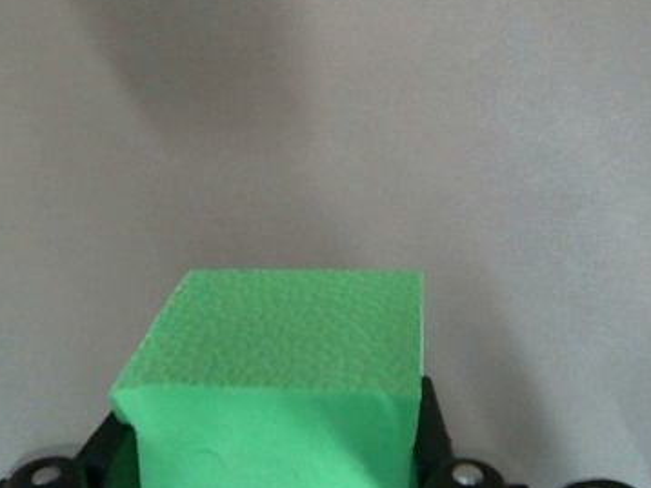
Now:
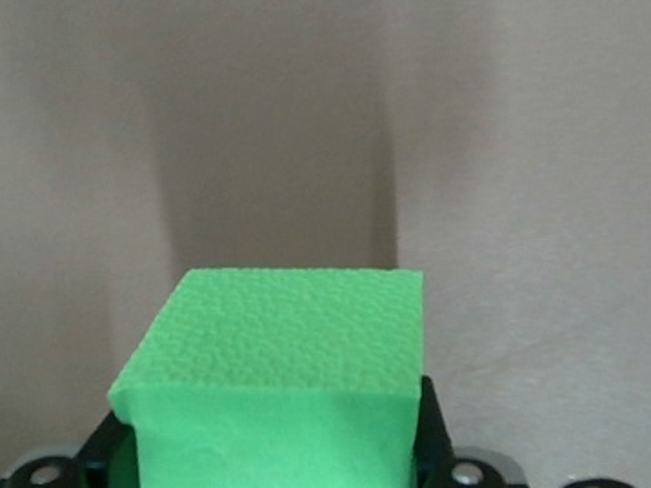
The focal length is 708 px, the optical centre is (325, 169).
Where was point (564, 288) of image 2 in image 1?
hidden
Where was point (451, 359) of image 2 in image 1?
hidden
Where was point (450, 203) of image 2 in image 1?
hidden
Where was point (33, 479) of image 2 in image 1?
on the gripper
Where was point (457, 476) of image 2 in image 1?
on the gripper
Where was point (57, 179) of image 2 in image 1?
[83, 398]
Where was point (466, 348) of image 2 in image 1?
hidden
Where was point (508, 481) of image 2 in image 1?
on the gripper
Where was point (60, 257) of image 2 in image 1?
hidden
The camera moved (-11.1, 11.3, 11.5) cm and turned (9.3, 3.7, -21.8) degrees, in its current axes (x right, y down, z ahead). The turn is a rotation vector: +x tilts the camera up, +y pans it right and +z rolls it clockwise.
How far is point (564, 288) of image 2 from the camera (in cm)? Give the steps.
Same point in image 1: hidden, so can't triangulate
Depth by eye ≈ 21.2 cm
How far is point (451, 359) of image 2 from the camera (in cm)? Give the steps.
Same point in image 1: hidden, so can't triangulate
Depth by eye ≈ 22.1 cm
